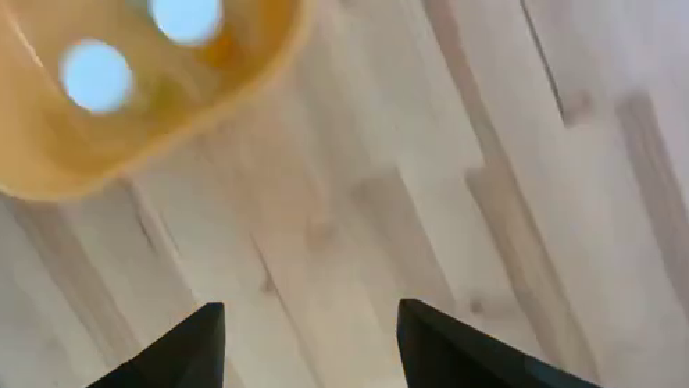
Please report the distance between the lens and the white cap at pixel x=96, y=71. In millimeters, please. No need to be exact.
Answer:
Its depth is about 180mm.
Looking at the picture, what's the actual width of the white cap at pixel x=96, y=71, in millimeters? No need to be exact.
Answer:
30mm
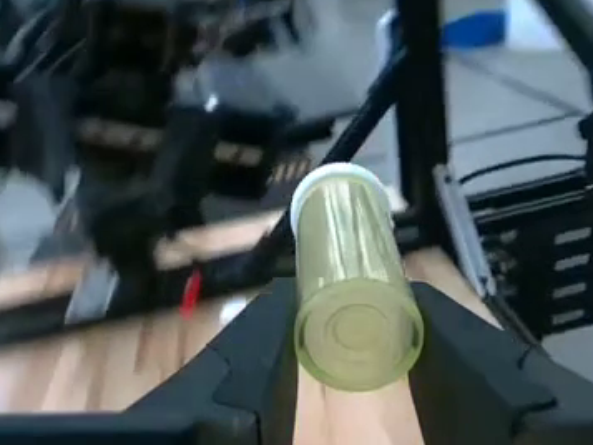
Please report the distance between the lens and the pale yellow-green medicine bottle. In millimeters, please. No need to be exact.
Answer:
Its depth is about 91mm.
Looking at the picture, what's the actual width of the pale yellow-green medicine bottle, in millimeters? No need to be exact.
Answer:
19mm
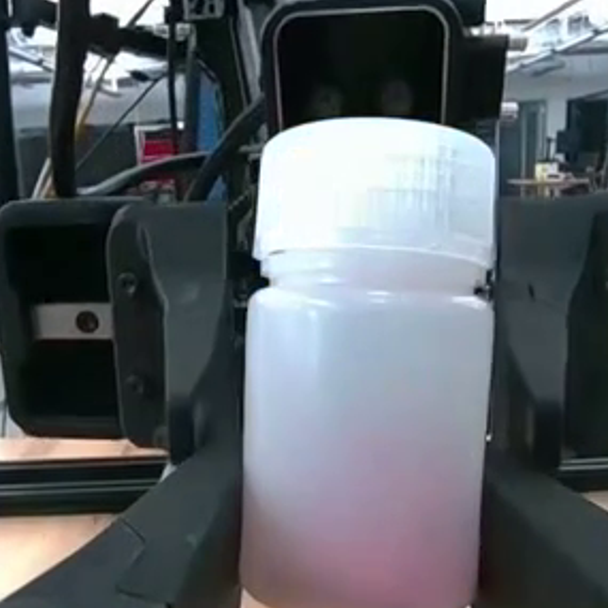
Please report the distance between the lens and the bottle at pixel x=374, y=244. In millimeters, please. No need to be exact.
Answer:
Its depth is about 81mm.
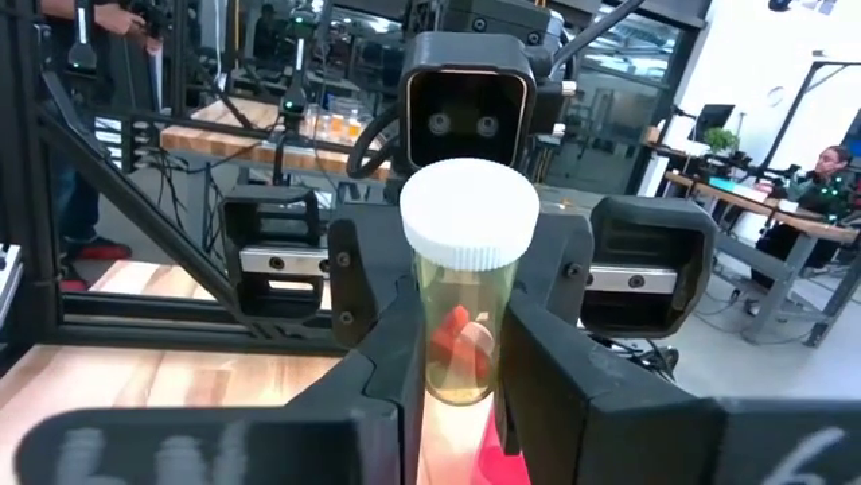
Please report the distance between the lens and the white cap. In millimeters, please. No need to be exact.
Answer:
Its depth is about 81mm.
